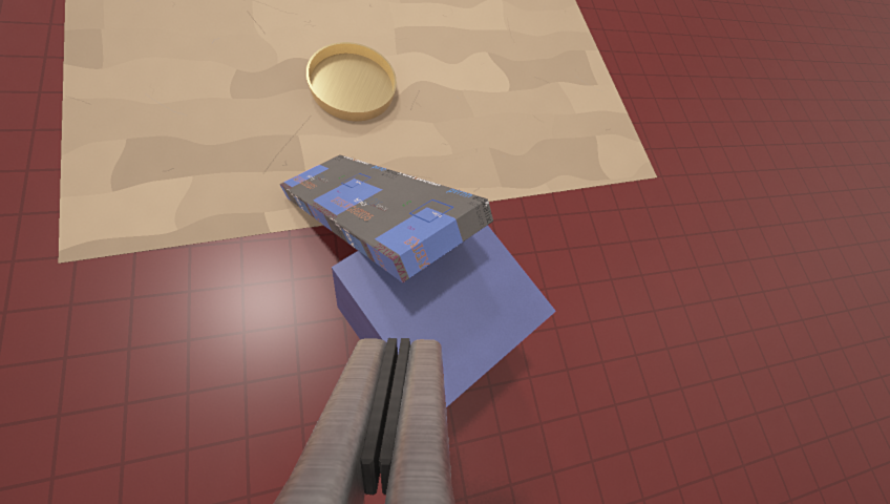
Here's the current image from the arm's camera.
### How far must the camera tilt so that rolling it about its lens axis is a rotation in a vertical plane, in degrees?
66

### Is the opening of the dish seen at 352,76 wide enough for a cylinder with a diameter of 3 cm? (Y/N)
Y

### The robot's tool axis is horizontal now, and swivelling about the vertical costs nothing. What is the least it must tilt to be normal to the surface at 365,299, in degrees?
90

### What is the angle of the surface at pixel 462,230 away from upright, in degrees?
46

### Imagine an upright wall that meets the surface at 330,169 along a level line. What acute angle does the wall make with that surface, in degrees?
44

